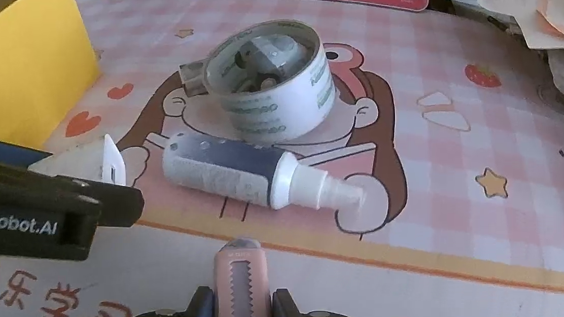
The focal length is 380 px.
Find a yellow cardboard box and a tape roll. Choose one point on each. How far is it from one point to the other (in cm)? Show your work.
Yellow cardboard box: at (3, 67), depth ≈ 22.9 cm
Tape roll: at (290, 106), depth ≈ 22.0 cm
Difference in the image plane ≈ 21.2 cm
Depth difference = 22.9 - 22.0 = 0.9 cm
Straight-line distance = √(difference in the image plane² + depth difference²) = √(21.2² + 0.9²) = 21.2 cm
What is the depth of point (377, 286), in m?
0.18
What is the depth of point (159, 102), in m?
0.30
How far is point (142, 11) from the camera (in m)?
0.44
